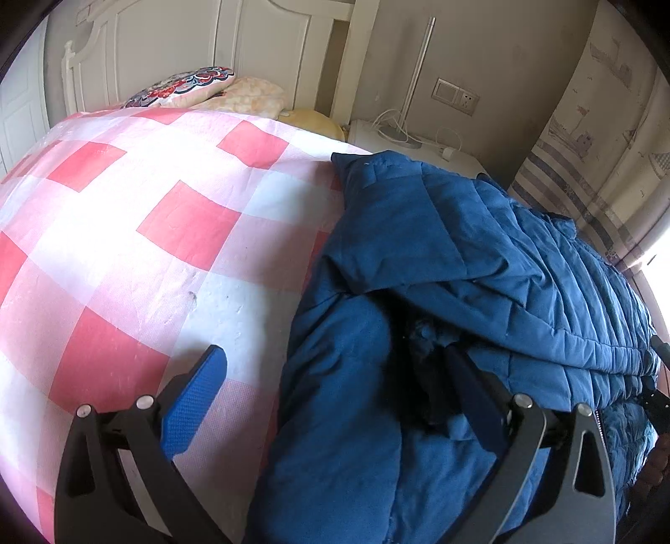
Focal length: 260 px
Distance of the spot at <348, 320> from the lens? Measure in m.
0.109 m.

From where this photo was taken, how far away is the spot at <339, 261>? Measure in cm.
11.2 cm.

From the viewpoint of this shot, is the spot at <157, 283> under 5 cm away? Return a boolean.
False

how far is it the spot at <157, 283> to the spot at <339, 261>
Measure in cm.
9.9 cm.

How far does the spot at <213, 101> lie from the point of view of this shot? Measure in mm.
485 mm.

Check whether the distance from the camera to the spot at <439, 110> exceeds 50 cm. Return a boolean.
True

